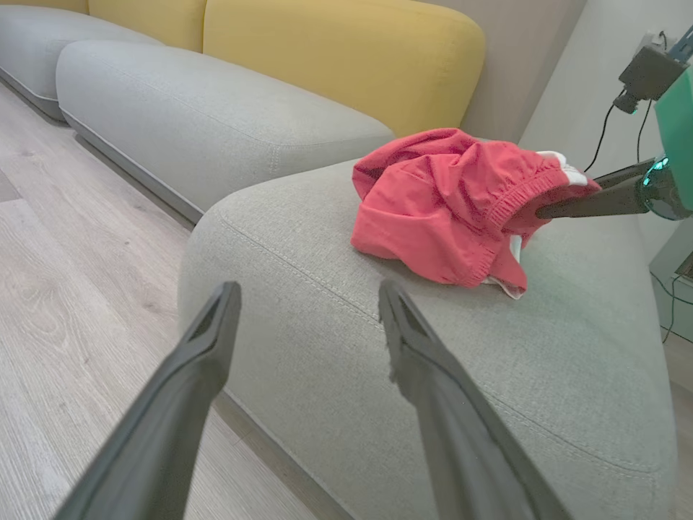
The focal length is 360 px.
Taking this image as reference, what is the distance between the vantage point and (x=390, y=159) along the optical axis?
1.183ft

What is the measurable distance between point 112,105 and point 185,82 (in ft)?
0.90

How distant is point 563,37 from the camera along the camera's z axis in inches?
44.94

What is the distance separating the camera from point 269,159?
70.2 centimetres

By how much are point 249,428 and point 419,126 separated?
3.069 feet

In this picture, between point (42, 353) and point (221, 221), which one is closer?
point (221, 221)

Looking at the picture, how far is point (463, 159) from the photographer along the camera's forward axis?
0.30 m

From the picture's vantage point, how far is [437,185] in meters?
0.31

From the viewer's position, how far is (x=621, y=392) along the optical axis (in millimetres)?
308

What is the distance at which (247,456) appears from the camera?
0.51 metres

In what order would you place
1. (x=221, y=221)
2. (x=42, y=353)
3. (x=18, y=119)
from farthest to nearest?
(x=18, y=119)
(x=42, y=353)
(x=221, y=221)

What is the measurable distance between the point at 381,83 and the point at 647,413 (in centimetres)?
103.7

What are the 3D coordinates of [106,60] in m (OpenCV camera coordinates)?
(-0.726, -0.606, 0.980)

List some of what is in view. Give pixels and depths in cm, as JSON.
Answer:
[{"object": "clothing", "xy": [444, 201], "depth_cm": 31.4}, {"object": "back cushions", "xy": [343, 58], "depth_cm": 112.8}, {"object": "pale wall", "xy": [570, 71], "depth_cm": 124.6}]

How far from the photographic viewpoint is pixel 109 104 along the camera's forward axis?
961 millimetres

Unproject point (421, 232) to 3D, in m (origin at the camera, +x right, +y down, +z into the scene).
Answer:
(0.065, -0.025, 0.315)

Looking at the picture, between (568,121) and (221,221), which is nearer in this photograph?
(221,221)

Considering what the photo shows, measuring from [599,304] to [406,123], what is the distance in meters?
0.82
